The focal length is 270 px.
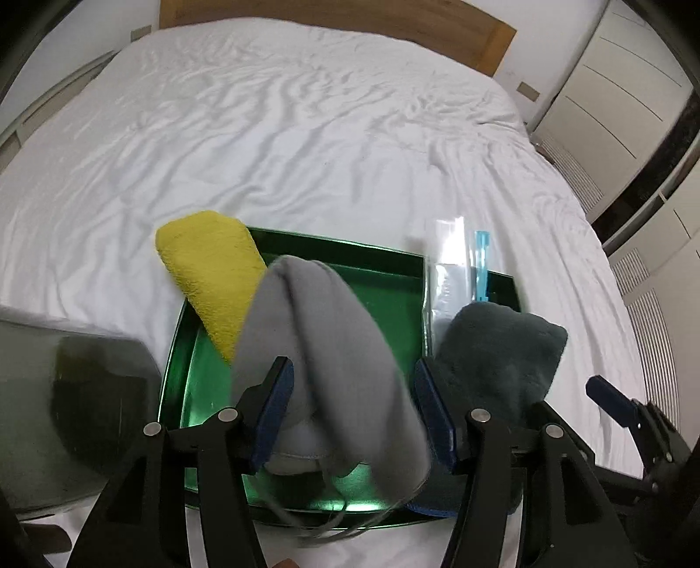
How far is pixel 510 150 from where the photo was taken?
1.820 ft

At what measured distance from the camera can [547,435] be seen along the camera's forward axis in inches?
2.22

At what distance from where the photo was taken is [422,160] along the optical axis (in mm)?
376

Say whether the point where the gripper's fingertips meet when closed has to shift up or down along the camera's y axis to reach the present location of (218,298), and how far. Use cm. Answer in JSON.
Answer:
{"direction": "up", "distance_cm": 3.3}

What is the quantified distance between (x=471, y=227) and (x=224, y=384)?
327mm

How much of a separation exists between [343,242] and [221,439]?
196mm

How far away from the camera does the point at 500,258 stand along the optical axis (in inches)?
12.01

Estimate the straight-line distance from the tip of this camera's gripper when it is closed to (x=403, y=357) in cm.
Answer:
10.1

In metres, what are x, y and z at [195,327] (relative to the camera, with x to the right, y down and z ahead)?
(-0.123, 0.025, 0.192)

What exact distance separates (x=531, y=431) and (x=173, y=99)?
0.682m

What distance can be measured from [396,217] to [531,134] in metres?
1.690

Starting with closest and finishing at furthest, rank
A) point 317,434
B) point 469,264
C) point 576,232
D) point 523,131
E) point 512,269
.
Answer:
point 317,434
point 469,264
point 512,269
point 576,232
point 523,131

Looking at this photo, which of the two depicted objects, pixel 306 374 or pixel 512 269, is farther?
pixel 512 269

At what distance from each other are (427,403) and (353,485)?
0.394 ft

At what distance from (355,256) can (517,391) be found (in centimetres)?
17.9

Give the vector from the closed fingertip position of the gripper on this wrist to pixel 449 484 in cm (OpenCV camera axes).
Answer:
(6.7, 9.0, 0.7)

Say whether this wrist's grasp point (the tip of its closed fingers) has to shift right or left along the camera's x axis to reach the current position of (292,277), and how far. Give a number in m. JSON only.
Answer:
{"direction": "left", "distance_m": 0.028}

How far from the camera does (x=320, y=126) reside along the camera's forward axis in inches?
14.36

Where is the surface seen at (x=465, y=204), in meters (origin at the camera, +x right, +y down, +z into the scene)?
(0.163, -0.129, 0.340)

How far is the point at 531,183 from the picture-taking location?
18.56 inches

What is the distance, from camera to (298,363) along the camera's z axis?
0.393 feet

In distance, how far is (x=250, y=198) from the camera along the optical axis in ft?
0.878

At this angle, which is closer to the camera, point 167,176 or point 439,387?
point 439,387

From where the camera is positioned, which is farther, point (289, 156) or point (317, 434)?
point (289, 156)

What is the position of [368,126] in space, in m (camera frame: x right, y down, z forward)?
(0.032, -0.286, 0.393)

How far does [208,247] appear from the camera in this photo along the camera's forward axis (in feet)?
0.588

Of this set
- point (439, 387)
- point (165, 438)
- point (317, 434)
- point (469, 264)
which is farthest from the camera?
point (469, 264)
